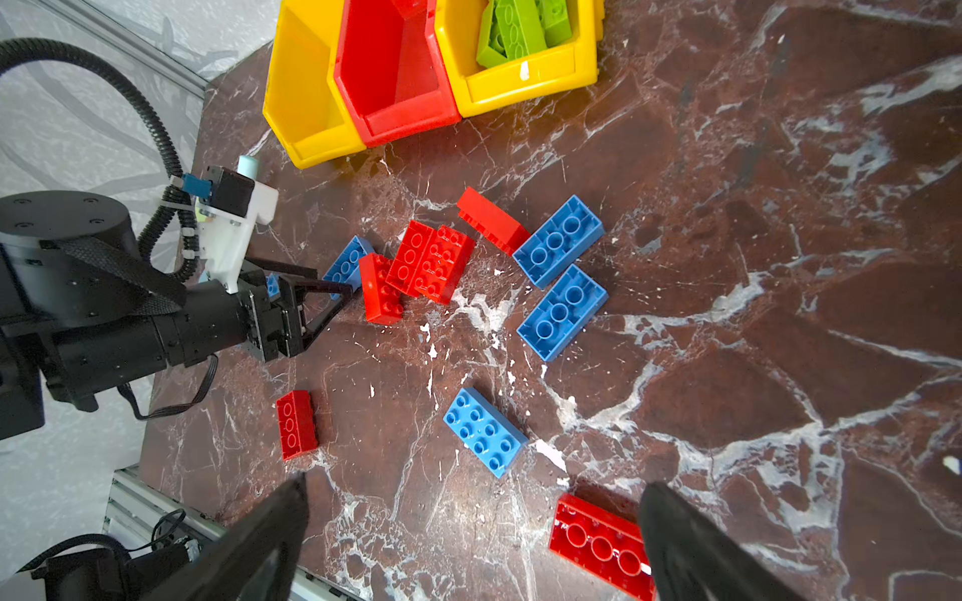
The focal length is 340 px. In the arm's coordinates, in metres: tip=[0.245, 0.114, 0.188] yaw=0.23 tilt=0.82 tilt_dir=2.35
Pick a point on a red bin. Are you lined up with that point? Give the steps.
Red bin: pixel (389, 69)
Where the gripper would land, going straight down: (589, 425)
Error right in the picture ≈ -0.194 m
Error up in the picture ≈ 0.353 m
Picture right, in the arm's axes = (cos(yaw), sin(yaw)) = (cos(0.23), sin(0.23)) = (0.974, 0.228)
Picture up, in the arm's axes = (-sin(yaw), cos(yaw)) = (-0.228, 0.974)
Move = error right * picture right + error up * picture up = -0.194 * (0.974, 0.228) + 0.353 * (-0.228, 0.974) = (-0.269, 0.300) m
New position = tip + move = (0.245, 0.114) + (-0.269, 0.300) = (-0.024, 0.414) m
Length of the move = sqrt((-0.269)^2 + 0.300^2) = 0.403 m
Lined up (within 0.02 m)? 0.403 >= 0.02, so no
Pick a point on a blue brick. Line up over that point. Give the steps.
Blue brick: pixel (572, 230)
Where the gripper would land, going straight down: (589, 425)
Error right in the picture ≈ -0.002 m
Error up in the picture ≈ 0.137 m
Picture right, in the arm's axes = (cos(yaw), sin(yaw)) = (cos(0.23), sin(0.23)) = (0.974, 0.228)
Picture up, in the arm's axes = (-sin(yaw), cos(yaw)) = (-0.228, 0.974)
Move = error right * picture right + error up * picture up = -0.002 * (0.974, 0.228) + 0.137 * (-0.228, 0.974) = (-0.033, 0.133) m
New position = tip + move = (0.245, 0.114) + (-0.033, 0.133) = (0.212, 0.247) m
Length of the move = sqrt((-0.033)^2 + 0.133^2) = 0.137 m
Lined up already (within 0.02 m)? 0.137 >= 0.02, so no
